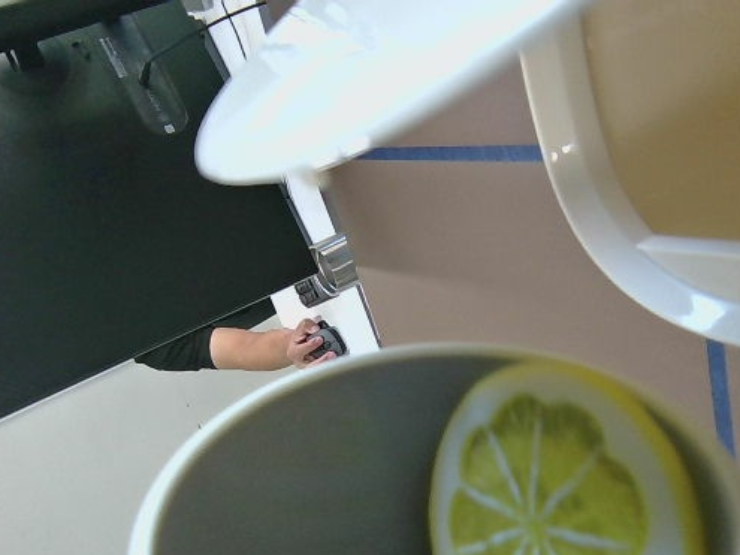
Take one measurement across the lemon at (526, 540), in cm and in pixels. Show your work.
Actual size ~ 4.6 cm
Edges: (432, 548), (702, 527)
Size in the image = sqrt((702 - 432)**2 + (548 - 527)**2) = 271 px
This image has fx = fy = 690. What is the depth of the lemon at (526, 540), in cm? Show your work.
Depth = focal length * actual size / size in the image = 690 * 4.6 / 271 = 11.7 cm
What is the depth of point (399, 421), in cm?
13.5
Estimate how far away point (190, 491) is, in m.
0.116
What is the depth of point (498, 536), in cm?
11.5
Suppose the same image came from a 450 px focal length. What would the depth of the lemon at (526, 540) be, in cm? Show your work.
Depth = focal length * actual size / size in the image = 450 * 4.6 / 271 = 7.6 cm
